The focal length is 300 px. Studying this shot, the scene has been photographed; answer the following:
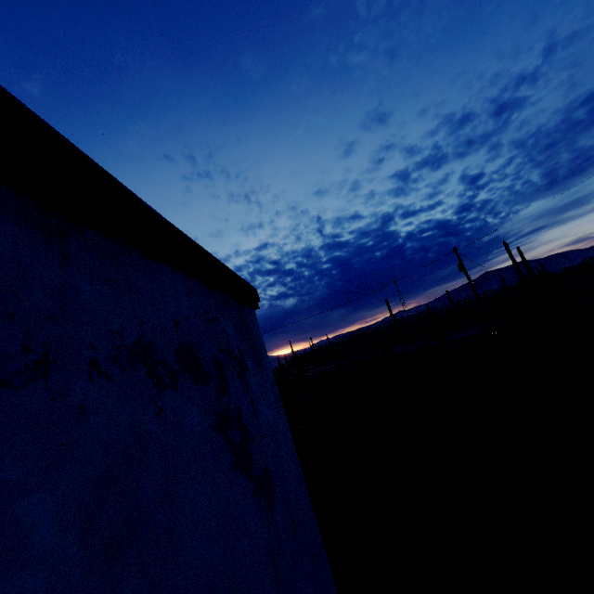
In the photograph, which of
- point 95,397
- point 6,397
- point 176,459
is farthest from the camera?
point 176,459

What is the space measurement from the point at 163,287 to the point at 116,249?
0.36 metres

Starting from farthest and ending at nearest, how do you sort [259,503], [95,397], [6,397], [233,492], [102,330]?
[259,503], [233,492], [102,330], [95,397], [6,397]

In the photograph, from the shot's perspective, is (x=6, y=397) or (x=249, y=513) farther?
(x=249, y=513)

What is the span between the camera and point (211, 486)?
4.83 feet

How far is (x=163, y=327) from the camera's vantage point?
1535mm

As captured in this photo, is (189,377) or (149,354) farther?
(189,377)

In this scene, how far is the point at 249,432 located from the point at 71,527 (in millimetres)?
1498

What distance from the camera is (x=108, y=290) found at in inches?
47.9

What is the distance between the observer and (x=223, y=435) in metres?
1.78

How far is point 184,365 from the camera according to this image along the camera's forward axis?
161cm

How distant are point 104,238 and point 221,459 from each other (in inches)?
50.7

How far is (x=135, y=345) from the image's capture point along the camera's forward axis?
1270 mm

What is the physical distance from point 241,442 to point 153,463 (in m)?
0.95

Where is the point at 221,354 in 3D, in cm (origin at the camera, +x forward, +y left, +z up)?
(218, 55, -42)

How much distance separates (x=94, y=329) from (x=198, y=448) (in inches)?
30.9

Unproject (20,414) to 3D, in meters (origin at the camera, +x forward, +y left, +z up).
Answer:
(0.75, 0.69, -0.30)

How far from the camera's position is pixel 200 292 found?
2.19 meters

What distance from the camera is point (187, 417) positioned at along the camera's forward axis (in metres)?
1.48

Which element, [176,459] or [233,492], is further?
[233,492]

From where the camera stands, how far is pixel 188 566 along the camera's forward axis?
3.74ft

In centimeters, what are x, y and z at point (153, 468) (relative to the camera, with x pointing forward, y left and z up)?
(113, 55, -65)

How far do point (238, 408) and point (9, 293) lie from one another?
1613mm
